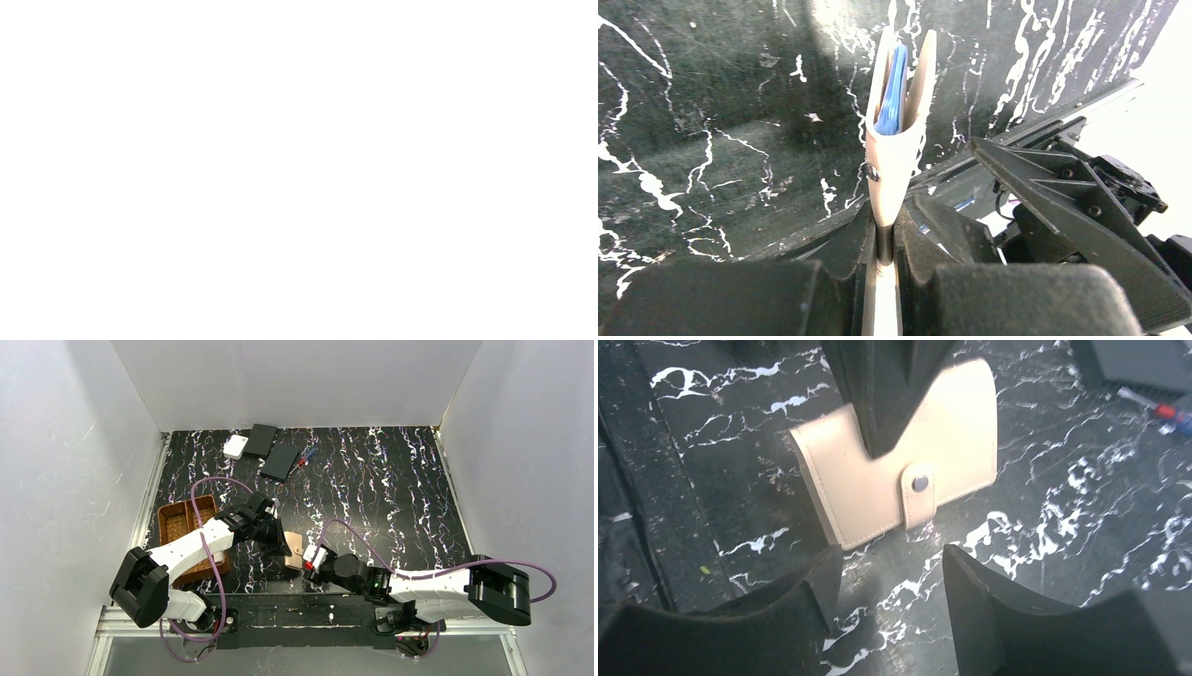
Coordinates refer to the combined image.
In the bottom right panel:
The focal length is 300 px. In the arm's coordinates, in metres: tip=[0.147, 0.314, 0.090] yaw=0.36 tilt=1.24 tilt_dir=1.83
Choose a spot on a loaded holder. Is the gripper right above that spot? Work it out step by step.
Loaded holder: pixel (830, 487)
Going straight down, the gripper lands at: (853, 570)
Offset right in the image: about -0.027 m
Offset up in the image: about 0.025 m
Image right, in the arm's axes = (cos(yaw), sin(yaw)) = (cos(0.36), sin(0.36)) = (0.936, 0.352)
Image up, in the arm's axes = (-sin(yaw), cos(yaw)) = (-0.352, 0.936)
Move = offset right * image right + offset up * image up = -0.027 * (0.936, 0.352) + 0.025 * (-0.352, 0.936) = (-0.034, 0.014) m
New position = tip + move = (0.147, 0.314) + (-0.034, 0.014) = (0.113, 0.328) m
Length of the move = sqrt((-0.034)^2 + 0.014^2) = 0.037 m
Lined up (within 0.02 m)? 0.037 >= 0.02, so no
